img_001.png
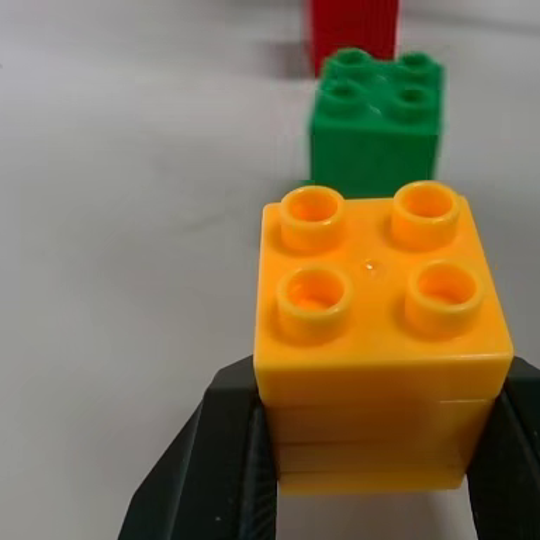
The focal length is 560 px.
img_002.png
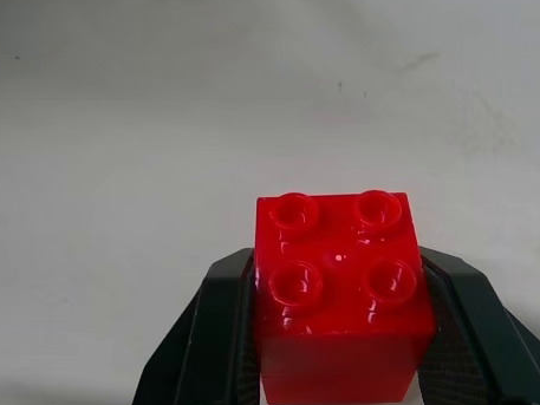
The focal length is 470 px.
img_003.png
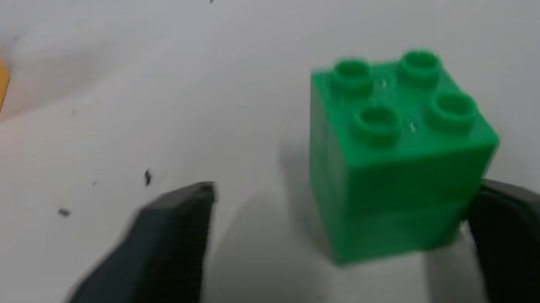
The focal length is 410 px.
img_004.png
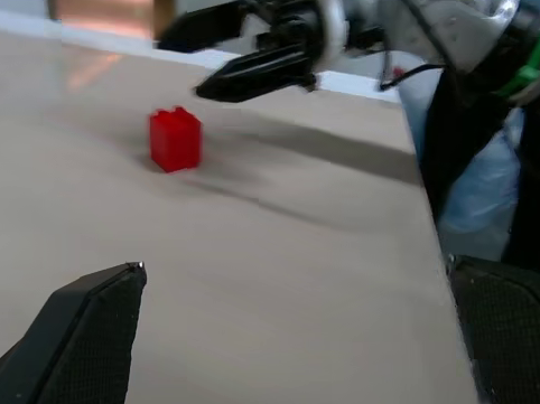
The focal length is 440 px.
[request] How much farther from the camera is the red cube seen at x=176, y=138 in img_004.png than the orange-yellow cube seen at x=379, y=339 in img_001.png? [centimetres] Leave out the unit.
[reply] 26.6
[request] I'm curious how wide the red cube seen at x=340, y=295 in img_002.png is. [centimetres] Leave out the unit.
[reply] 2.8
